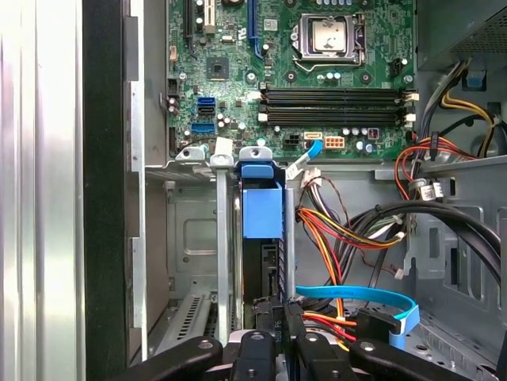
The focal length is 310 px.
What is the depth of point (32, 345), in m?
0.32
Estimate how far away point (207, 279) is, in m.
0.32
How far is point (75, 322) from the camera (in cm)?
31.9
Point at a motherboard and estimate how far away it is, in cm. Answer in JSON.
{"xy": [277, 75], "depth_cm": 31.0}
